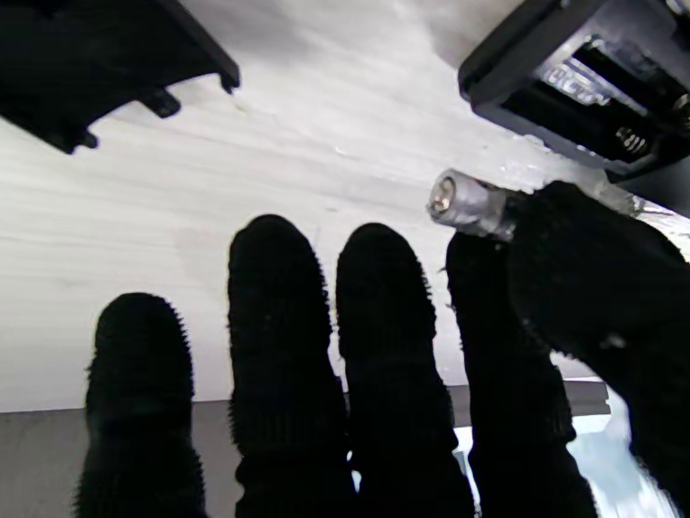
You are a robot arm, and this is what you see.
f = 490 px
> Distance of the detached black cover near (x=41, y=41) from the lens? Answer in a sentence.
I'd estimate 0.083 m.
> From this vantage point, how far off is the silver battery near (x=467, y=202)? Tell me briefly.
Looks like 0.088 m.
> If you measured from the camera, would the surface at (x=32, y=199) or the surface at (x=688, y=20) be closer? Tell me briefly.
The surface at (x=688, y=20), by the look of it.
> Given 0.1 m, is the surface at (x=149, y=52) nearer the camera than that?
yep
